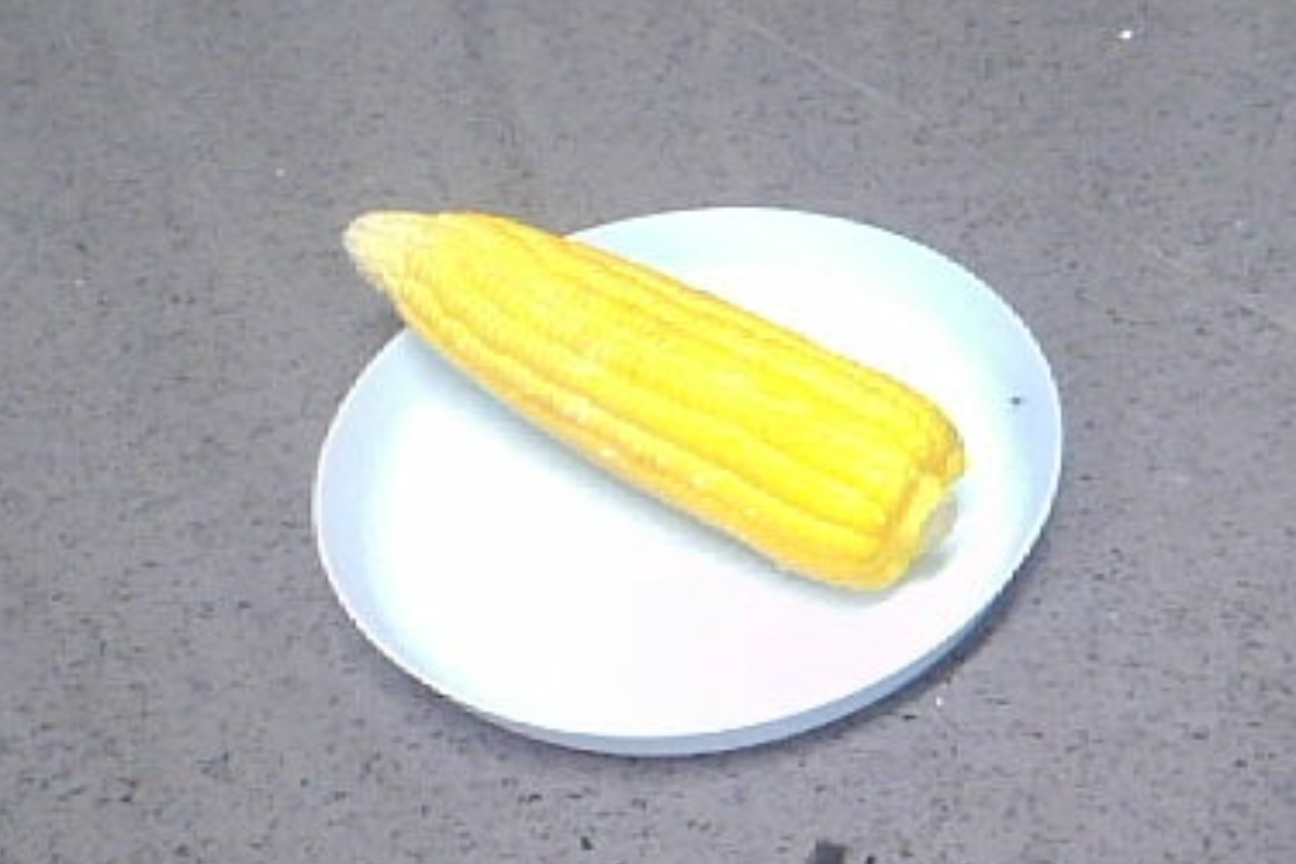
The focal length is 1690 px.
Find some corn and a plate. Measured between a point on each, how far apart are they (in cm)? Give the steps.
Corn: at (717, 409), depth: about 38.4 cm
Plate: at (585, 616), depth: about 40.0 cm
Offset across the image: about 5.7 cm
Depth offset = 40.0 - 38.4 = 1.6 cm
Straight-line distance = sqrt(offset across the image^2 + depth offset^2) = sqrt(5.7^2 + 1.6^2) = 5.9 cm
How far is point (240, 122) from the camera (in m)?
0.559
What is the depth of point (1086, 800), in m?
0.360
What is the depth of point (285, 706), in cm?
39.5
